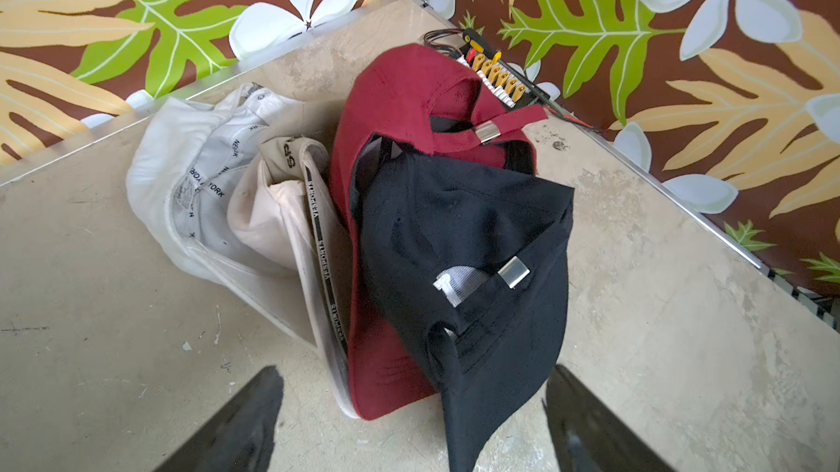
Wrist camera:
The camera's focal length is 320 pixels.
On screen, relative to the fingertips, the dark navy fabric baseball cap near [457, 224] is higher.
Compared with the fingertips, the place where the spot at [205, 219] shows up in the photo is higher.
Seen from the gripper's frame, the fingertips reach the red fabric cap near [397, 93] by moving 12 mm to the left, 58 mm up and 148 mm forward.
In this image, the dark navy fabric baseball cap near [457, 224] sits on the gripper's right.
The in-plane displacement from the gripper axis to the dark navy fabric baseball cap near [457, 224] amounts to 35 mm to the right and 46 mm down.
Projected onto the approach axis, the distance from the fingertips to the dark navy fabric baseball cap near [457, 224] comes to 174 mm.
